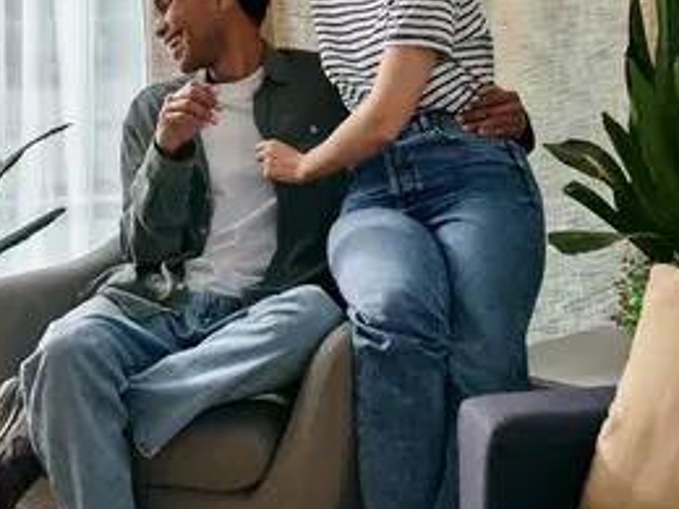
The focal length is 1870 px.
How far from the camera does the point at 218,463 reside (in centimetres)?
291

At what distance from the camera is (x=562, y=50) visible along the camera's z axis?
4.10 m

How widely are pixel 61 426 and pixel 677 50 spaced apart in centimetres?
126

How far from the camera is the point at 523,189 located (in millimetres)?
3115

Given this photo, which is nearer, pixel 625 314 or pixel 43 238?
pixel 625 314

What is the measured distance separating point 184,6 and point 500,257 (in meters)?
0.78

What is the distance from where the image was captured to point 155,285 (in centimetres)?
325

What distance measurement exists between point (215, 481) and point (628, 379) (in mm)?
738

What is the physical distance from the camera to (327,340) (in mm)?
2891

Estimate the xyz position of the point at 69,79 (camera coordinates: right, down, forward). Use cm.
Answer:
(-59, -38, 409)

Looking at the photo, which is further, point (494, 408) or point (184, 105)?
point (184, 105)

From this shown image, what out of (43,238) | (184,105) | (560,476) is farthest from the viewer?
(43,238)

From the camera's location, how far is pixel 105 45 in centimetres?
413

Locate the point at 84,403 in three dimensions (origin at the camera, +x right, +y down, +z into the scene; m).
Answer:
(-0.39, 0.23, 2.89)

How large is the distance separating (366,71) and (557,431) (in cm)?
92

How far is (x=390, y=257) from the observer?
9.66 ft

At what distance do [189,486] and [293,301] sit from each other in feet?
1.11

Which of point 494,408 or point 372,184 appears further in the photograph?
point 372,184

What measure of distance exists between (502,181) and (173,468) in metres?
0.72

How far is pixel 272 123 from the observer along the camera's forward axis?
10.9 feet

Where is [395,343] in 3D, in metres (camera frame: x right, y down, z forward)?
(0.08, 0.13, 2.81)

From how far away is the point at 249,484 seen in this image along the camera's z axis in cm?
293

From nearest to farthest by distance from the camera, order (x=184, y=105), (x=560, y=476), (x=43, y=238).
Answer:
(x=560, y=476) → (x=184, y=105) → (x=43, y=238)
